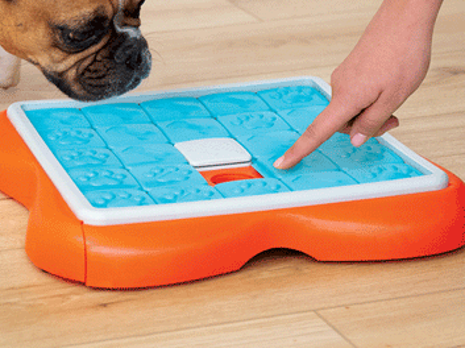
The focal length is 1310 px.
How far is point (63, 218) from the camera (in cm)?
85.5
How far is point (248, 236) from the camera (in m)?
0.86
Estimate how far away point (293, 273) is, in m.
0.87
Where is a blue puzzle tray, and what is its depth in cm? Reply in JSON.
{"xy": [202, 141], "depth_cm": 95.3}
